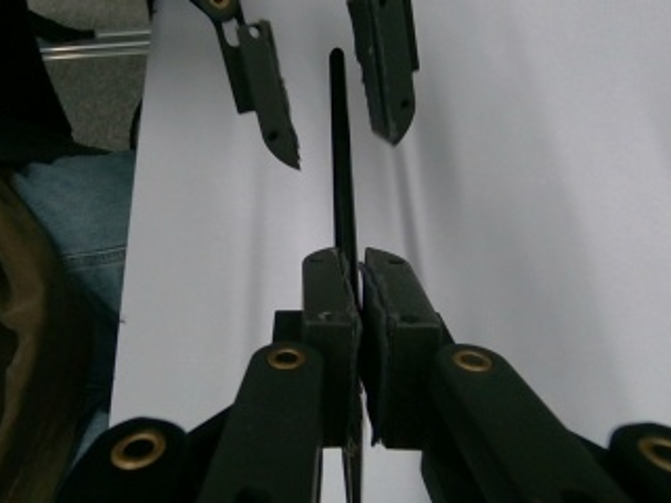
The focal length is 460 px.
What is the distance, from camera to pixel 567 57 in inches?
10.78

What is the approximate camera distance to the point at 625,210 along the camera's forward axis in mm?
234

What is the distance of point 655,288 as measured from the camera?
8.56 inches

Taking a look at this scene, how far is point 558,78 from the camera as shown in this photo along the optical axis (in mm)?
268

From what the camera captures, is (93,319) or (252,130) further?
(93,319)

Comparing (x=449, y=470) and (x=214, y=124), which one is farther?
(x=214, y=124)

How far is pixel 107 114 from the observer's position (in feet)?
3.54

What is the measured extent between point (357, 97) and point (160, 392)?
0.614ft

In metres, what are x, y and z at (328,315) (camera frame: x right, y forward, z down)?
(-0.001, 0.078, 0.011)

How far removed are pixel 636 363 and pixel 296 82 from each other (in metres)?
0.22

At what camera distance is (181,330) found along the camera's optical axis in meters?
0.21

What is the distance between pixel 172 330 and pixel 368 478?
107mm

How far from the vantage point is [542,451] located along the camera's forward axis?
0.173 ft

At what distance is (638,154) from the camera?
0.25 meters

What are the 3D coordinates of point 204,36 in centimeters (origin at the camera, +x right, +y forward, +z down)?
(-8.3, 28.3, -13.6)

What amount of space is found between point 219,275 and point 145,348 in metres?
0.05

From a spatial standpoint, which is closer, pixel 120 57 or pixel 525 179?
pixel 525 179

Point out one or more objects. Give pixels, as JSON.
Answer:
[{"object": "thin black stick", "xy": [338, 158]}]
